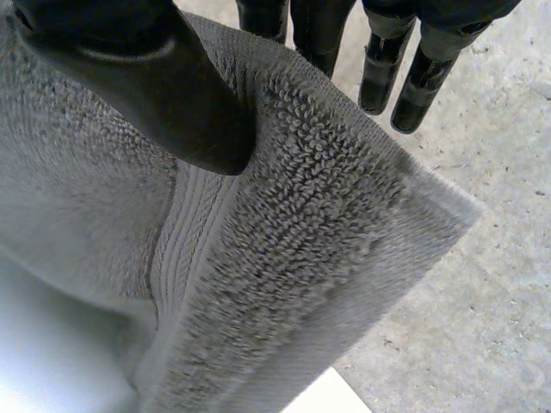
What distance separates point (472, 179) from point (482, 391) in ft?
1.092

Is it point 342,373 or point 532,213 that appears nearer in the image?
point 532,213

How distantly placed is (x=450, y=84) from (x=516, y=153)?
0.153 meters

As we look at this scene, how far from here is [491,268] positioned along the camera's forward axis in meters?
0.530

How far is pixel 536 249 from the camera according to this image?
509 mm

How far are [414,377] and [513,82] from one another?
506 mm

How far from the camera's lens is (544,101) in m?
0.518

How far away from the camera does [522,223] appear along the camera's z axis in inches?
20.41

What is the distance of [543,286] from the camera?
1.651 feet

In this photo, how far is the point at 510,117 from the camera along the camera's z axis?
1.750 feet

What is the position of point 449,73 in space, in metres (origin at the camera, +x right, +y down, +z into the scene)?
(0.301, -0.221, 0.572)

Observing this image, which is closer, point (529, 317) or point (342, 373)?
point (529, 317)

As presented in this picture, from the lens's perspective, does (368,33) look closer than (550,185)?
No

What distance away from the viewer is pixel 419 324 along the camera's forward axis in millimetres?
564

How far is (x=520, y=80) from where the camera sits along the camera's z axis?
0.531 metres

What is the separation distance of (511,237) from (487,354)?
18.7 cm

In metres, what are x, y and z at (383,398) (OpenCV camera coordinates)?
(0.190, 0.335, 0.577)

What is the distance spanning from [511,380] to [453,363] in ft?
0.260

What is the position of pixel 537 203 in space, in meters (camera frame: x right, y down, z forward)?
(0.405, 0.000, 0.513)

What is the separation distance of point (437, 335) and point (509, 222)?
21.3 cm

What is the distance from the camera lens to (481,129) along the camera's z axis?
548 millimetres
